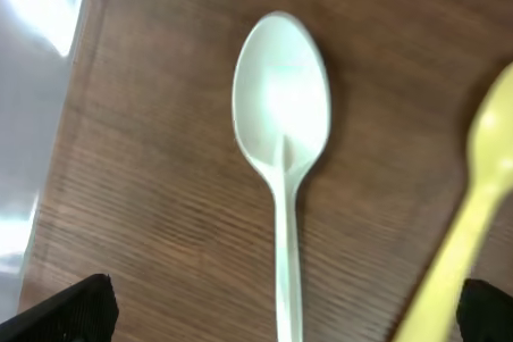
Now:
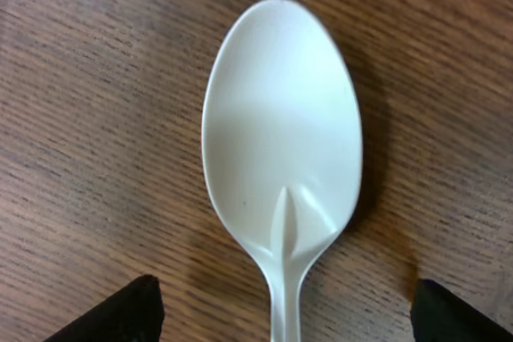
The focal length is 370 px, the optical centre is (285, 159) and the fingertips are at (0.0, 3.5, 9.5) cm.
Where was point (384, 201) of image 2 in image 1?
[346, 137]
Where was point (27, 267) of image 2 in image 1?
[105, 199]
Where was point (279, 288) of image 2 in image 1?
[281, 193]
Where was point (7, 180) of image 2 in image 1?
[95, 137]
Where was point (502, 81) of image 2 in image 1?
[408, 60]
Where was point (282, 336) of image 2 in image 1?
[283, 231]
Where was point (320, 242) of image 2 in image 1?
[307, 162]
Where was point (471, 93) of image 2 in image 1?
[390, 69]
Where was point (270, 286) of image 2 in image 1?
[275, 194]
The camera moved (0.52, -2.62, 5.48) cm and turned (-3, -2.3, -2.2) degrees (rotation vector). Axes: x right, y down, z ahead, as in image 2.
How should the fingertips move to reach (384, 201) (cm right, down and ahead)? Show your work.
Same point in image 1: (346, 137)
Lens distortion: small
Corrected for the turn = (346, 137) rotated by (3, 2.3, 2.2) degrees = (363, 120)
Shift in y = 120 - 201 = -81 px
Pixels from centre = 120 - 159 = -39 px
Depth = (focal length * move down - pixels from centre * move ahead) / shift = (370 * (-2.62) - (-39) * 5.48) / (-81) = (-969.4 - (-213.72)) / (-81) = -755.68 / (-81) = 9.3 cm
Right of the camera = (x - centre x) * depth / focal length = (384 - 285) * 9.3 / 370 = 2.5 cm
Down from the camera = (y - centre y) * depth / focal length = (201 - 159) * 9.3 / 370 = 1.1 cm
Offset = (right, down, depth) - fingertips = (2.5, 1.1, 9.3) - (0.0, 3.5, 9.5) = (2.5, -2.4, -0.2) cm
Is that point where the fingertips would close? no
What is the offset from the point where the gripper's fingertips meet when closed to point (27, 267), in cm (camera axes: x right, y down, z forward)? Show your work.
Same point in image 1: (105, 199)
Lens distortion: small
Corrected for the turn = (105, 199) rotated by (3, 2.3, 2.2) degrees = (123, 172)
Shift in x = 123 - 27 = 96 px
Pixels from centre = 123 - 285 = -162 px
Depth = (focal length * move right - pixels from centre * move ahead) / shift = (370 * 0.52 - (-162) * 5.48) / 96 = (192.4 - (-887.76)) / 96 = 1080.16 / 96 = 11.3 cm
Right of the camera = (x - centre x) * depth / focal length = (27 - 285) * 11.3 / 370 = -7.9 cm
Down from the camera = (y - centre y) * depth / focal length = (267 - 159) * 11.3 / 370 = 3.3 cm
Offset = (right, down, depth) - fingertips = (-7.9, 3.3, 11.3) - (0.0, 3.5, 9.5) = (-7.9, -0.2, 1.8) cm
Is that point where the fingertips would close? no
